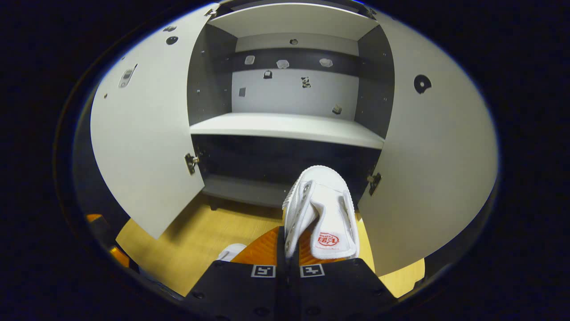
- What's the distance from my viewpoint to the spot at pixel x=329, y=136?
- Approximately 255 mm
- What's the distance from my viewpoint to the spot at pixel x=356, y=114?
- Approximately 448 mm
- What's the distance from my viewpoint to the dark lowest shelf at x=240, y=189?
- Approximately 384 mm
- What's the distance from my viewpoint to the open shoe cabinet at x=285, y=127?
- Approximately 293 mm
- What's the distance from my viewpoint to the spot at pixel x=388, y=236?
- Approximately 166 mm
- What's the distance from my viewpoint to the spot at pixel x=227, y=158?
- Approximately 540 mm
